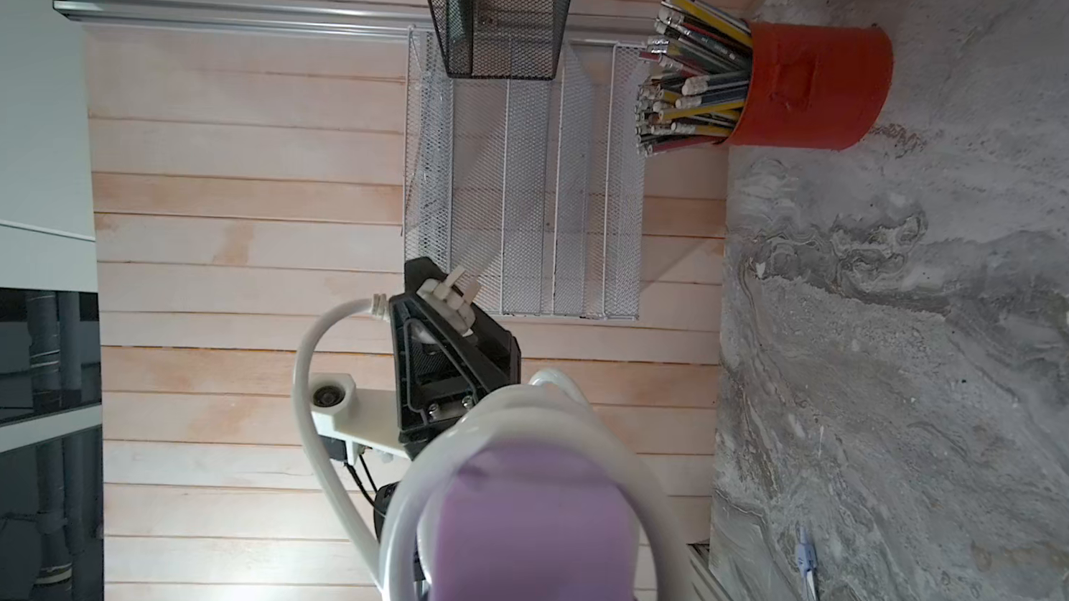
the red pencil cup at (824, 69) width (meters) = 0.113
